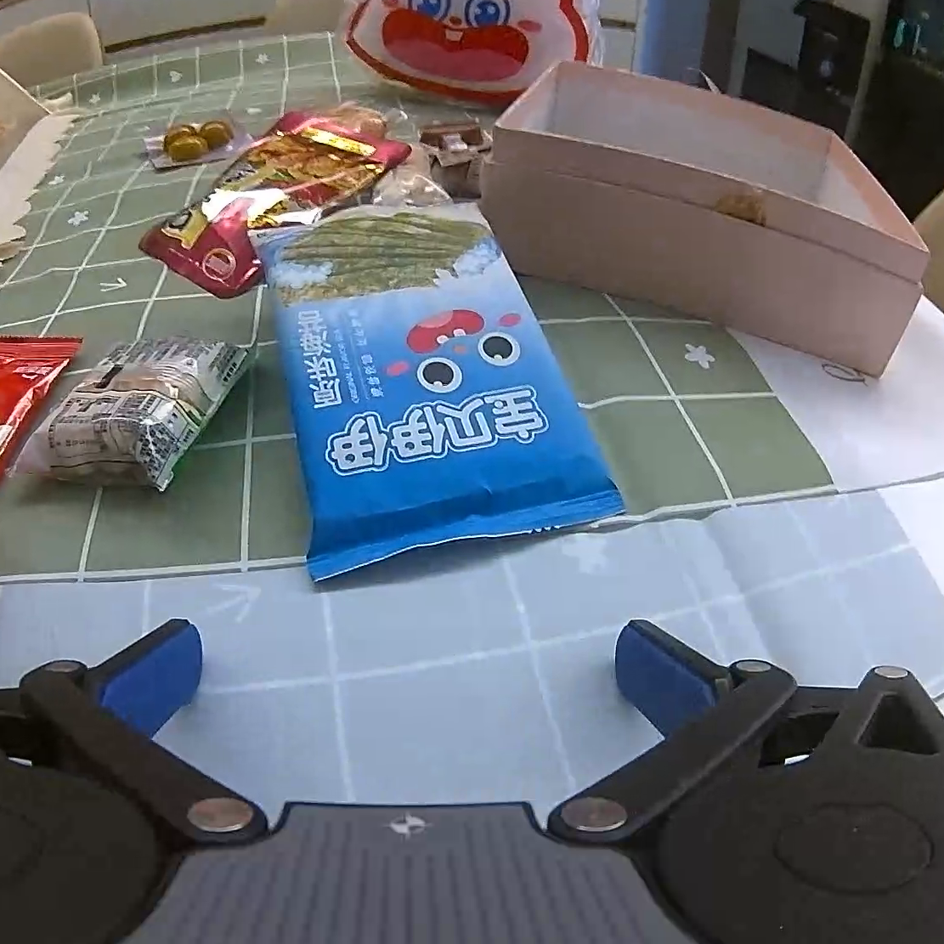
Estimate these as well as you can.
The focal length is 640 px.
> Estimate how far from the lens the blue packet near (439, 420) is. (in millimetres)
approximately 184 millimetres
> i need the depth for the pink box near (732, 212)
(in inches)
approximately 8.4 inches
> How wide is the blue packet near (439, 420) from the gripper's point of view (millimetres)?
approximately 84 millimetres
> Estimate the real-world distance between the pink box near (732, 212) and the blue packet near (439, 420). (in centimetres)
approximately 15.3 centimetres
